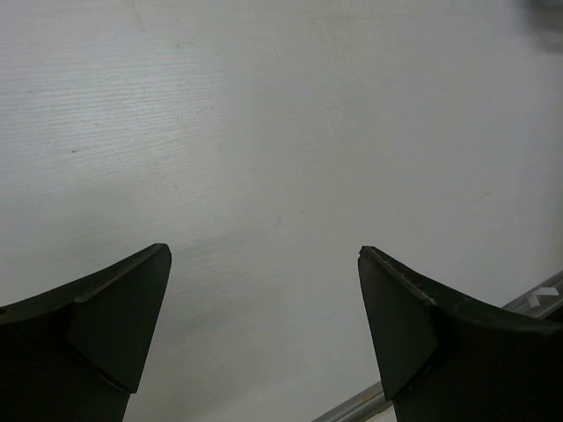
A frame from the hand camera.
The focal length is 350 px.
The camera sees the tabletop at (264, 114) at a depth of 12.2 inches.
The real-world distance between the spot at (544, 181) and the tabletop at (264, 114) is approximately 17.6 inches.
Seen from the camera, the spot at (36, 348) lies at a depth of 2.7 inches.
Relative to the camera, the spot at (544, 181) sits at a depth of 19.7 inches.
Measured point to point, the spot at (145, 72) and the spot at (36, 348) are 9.7 inches apart.
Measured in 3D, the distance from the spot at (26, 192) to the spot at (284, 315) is 8.9 inches.
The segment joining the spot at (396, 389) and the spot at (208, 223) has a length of 8.3 inches.
